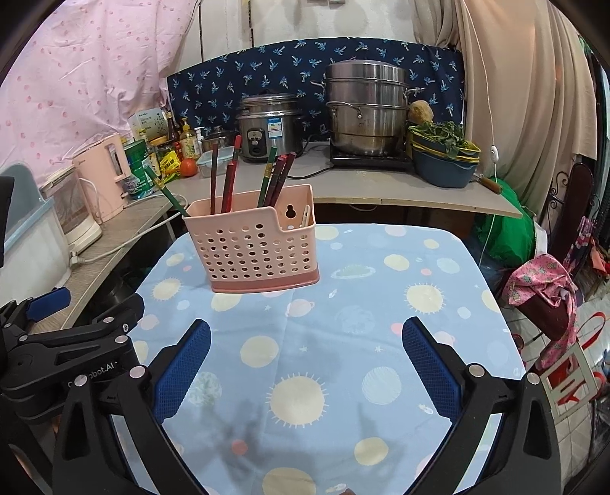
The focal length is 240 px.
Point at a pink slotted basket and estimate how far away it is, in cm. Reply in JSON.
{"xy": [251, 248], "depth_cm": 32.7}
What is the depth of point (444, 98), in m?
0.718
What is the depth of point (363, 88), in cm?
55.1
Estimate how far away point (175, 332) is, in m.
0.314
